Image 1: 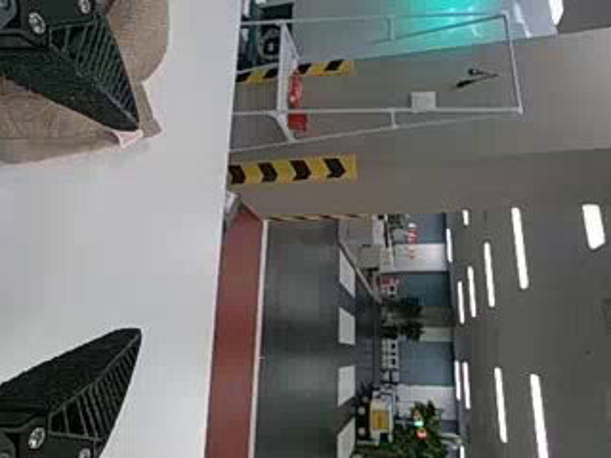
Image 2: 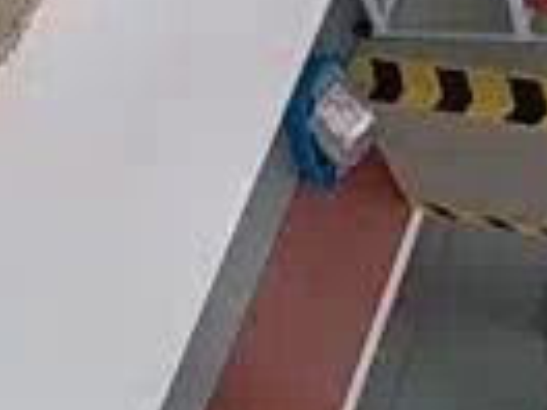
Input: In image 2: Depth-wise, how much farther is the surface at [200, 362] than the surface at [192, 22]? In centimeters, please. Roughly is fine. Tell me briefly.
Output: Estimated 167 centimetres.
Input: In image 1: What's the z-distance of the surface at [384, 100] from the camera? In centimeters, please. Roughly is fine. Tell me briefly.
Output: That's 228 centimetres.
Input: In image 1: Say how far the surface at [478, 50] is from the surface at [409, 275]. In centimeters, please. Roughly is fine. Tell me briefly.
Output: It comes to 1326 centimetres.
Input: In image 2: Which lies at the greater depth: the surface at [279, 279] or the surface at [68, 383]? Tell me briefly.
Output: The farther one is the surface at [279, 279].
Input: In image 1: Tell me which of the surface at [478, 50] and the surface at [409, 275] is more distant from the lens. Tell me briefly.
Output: Probably the surface at [409, 275].
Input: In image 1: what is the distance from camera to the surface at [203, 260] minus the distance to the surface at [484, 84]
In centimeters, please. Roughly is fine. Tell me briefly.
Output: Something like -164 centimetres.
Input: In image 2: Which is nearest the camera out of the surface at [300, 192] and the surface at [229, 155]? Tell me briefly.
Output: The surface at [229, 155] is the nearer one.
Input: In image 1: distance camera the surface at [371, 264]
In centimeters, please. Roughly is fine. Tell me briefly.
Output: I'd estimate 860 centimetres.
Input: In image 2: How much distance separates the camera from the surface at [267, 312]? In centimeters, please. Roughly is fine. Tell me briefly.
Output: Roughly 237 centimetres.
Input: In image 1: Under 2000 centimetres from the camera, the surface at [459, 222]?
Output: yes
